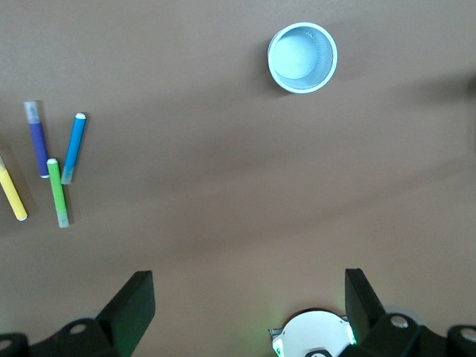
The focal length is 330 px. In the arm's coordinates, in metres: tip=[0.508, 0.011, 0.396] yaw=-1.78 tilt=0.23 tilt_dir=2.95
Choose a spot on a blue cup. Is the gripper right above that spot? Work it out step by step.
Blue cup: pixel (303, 56)
Spot straight below the gripper: (260, 111)
Error right in the picture: about 0.068 m
Error up in the picture: about 0.087 m
Picture right, in the arm's axes = (cos(yaw), sin(yaw)) = (cos(-1.78), sin(-1.78)) = (-0.208, -0.978)
Picture up, in the arm's axes = (-sin(yaw), cos(yaw)) = (0.978, -0.208)
Move = error right * picture right + error up * picture up = 0.068 * (-0.208, -0.978) + 0.087 * (0.978, -0.208) = (0.071, -0.085) m
Goal = tip + move = (0.508, 0.011) + (0.071, -0.085) = (0.579, -0.074) m
Length of the move = sqrt(0.071^2 + (-0.085)^2) = 0.111 m
Lined up (within 0.02 m)? 0.111 >= 0.02, so no
